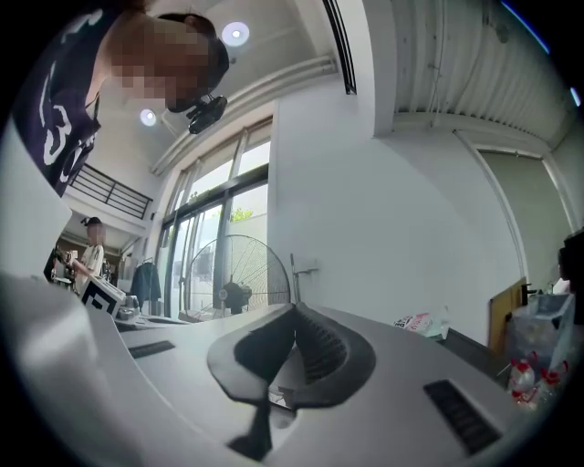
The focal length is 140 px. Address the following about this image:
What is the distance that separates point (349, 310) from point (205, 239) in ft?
7.726

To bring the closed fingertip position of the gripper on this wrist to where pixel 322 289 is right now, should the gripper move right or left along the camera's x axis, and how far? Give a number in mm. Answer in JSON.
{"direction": "right", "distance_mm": 217}

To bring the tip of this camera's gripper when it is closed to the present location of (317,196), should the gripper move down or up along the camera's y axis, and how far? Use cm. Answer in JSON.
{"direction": "up", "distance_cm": 39.2}

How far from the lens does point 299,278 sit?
1.026 meters

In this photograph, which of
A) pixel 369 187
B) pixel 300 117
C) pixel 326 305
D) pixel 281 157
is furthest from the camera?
pixel 300 117

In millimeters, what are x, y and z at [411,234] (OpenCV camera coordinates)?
(876, 4, 833)

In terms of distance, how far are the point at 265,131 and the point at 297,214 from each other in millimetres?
2681

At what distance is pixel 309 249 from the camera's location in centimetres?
107.1

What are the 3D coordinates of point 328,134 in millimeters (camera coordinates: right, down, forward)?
(425, -1199, 1412)

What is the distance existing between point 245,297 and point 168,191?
4650 mm

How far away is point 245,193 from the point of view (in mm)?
2090

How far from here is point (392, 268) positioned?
0.820m

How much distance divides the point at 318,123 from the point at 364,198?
1.325 metres

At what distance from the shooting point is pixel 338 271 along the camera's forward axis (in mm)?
948

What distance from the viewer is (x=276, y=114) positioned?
6.843 ft

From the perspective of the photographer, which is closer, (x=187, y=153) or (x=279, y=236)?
(x=279, y=236)

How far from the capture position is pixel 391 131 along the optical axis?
113.4 cm

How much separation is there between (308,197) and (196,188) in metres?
3.153

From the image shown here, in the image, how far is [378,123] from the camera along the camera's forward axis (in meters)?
1.059

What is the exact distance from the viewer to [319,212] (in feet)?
3.747

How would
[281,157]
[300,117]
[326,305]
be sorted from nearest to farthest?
[326,305] → [281,157] → [300,117]

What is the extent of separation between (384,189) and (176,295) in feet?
11.527

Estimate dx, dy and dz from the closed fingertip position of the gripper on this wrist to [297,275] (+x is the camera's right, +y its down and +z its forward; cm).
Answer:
(3.4, 25.7, 91.5)

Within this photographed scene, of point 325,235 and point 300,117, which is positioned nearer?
point 325,235

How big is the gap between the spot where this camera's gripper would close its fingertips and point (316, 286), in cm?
93.8

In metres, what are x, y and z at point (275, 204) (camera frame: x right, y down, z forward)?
(-0.182, -0.293, 1.338)
